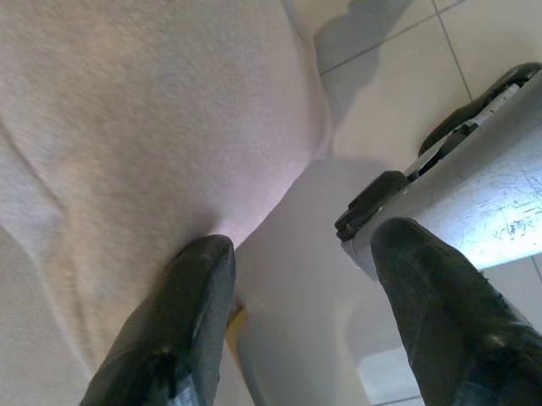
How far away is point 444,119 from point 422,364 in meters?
0.572

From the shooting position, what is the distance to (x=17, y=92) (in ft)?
0.257

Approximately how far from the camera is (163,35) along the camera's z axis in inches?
3.50

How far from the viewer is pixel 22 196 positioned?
0.089 meters

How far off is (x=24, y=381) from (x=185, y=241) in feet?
1.109

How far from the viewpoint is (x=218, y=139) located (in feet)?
0.339

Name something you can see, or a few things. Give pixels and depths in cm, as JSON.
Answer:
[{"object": "pillow", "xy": [128, 128], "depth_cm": 8.6}]

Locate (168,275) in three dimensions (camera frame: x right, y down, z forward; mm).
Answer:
(-22, 14, 74)

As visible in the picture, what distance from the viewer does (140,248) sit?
3.37 inches

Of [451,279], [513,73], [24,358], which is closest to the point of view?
[451,279]

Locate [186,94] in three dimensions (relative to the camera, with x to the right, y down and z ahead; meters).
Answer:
(-0.023, -0.031, 0.093)

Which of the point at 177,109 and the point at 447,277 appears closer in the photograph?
the point at 447,277

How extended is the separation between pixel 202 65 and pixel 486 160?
0.129 meters

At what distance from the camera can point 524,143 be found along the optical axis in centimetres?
14.0

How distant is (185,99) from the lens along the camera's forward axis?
3.65 inches

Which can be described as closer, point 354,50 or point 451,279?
point 451,279

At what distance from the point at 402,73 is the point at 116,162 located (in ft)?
1.876

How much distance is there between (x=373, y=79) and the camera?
0.567 meters
